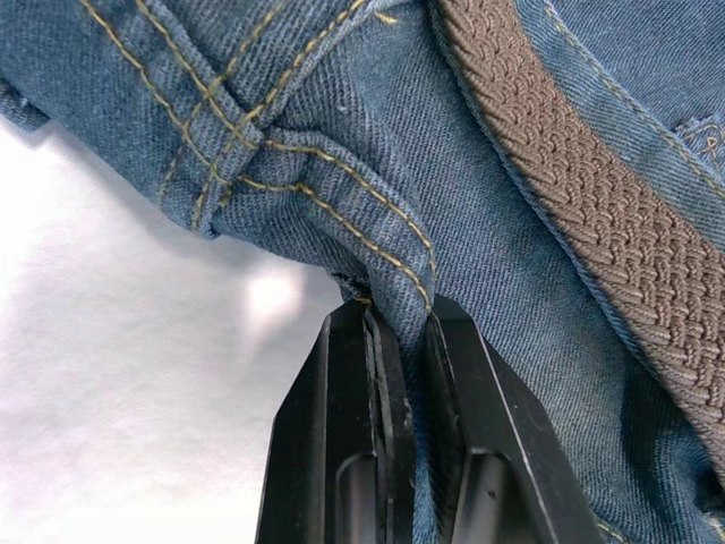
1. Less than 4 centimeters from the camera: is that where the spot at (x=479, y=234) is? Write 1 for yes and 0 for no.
0
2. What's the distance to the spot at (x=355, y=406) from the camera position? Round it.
6 centimeters.
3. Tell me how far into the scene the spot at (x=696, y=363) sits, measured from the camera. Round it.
10 centimeters.
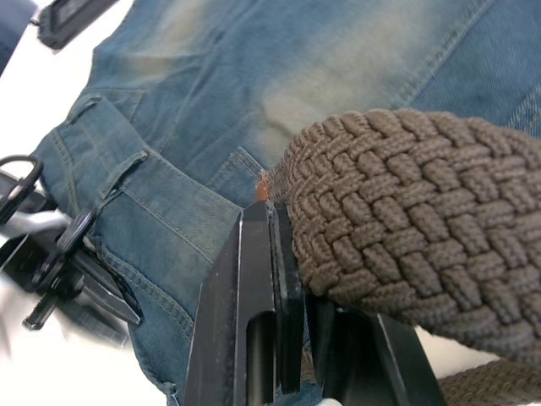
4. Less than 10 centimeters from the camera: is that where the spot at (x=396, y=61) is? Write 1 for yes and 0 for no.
0
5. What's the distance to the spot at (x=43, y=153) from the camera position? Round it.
37 centimeters.
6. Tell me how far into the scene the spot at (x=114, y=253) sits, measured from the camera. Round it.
26 centimeters.
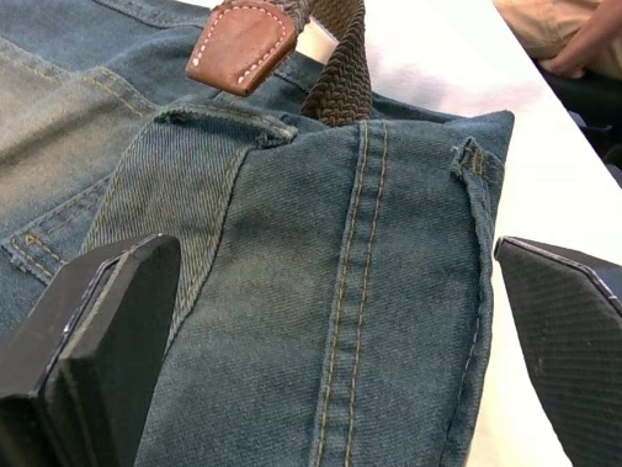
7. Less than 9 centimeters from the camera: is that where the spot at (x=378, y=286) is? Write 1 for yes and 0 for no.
0
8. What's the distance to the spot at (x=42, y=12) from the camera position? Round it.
26 centimeters.
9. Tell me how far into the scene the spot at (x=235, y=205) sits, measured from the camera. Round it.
17 centimeters.
